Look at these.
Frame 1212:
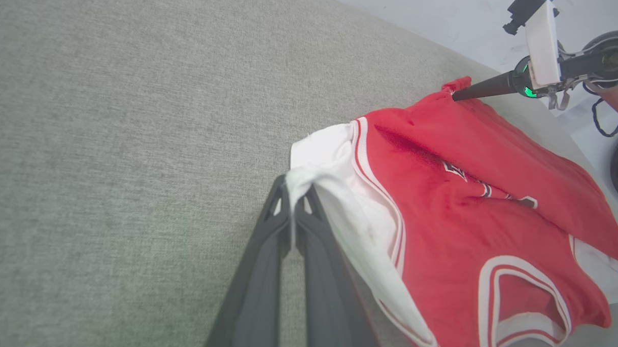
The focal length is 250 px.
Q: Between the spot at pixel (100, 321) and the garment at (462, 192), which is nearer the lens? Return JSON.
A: {"result": "spot at pixel (100, 321)"}
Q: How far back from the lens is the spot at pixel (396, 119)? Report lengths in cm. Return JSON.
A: {"result_cm": 22.3}
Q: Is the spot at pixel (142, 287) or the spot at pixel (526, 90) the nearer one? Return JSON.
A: {"result": "spot at pixel (142, 287)"}
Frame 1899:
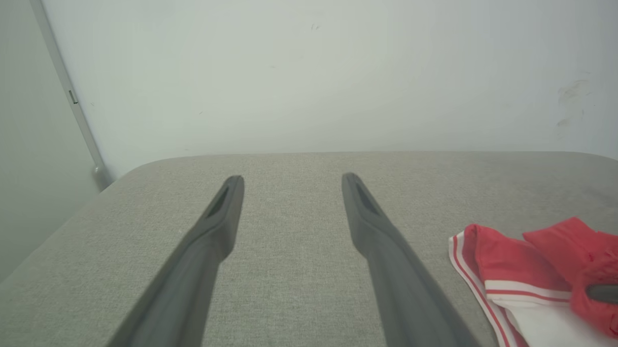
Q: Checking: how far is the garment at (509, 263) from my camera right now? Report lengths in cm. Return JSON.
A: {"result_cm": 23.5}
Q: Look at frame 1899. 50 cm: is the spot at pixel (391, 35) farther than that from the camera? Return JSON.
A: {"result": true}
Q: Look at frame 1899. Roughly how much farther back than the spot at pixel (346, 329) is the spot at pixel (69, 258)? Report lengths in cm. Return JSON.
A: {"result_cm": 6.5}
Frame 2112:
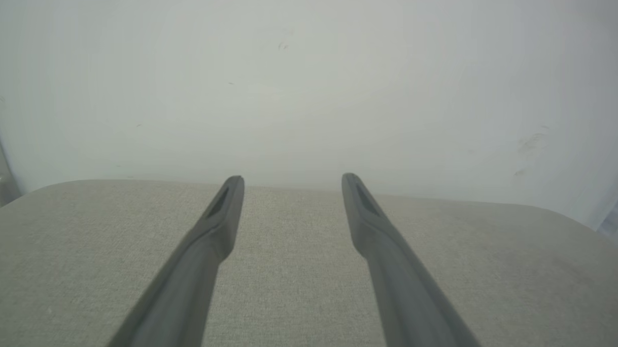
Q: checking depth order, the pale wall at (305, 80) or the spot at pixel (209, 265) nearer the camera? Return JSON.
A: {"result": "spot at pixel (209, 265)"}
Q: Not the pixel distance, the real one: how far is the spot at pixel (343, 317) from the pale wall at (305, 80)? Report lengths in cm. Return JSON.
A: {"result_cm": 47.4}
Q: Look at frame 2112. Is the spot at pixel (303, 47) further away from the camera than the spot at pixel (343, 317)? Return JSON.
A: {"result": true}
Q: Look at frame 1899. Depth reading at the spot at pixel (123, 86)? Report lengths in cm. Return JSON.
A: {"result_cm": 64.3}
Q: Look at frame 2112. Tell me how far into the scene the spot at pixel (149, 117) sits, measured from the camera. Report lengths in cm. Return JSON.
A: {"result_cm": 56.4}
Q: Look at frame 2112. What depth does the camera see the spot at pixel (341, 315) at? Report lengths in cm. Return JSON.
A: {"result_cm": 24.5}
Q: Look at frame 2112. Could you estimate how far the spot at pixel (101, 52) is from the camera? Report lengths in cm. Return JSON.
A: {"result_cm": 48.8}
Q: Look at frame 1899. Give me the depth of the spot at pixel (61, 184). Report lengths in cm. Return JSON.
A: {"result_cm": 62.6}
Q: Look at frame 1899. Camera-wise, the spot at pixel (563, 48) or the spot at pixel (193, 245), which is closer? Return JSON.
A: {"result": "spot at pixel (193, 245)"}
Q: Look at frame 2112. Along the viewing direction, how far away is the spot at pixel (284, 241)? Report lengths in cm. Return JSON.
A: {"result_cm": 32.7}
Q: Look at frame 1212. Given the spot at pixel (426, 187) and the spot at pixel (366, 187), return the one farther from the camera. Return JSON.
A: {"result": "spot at pixel (426, 187)"}
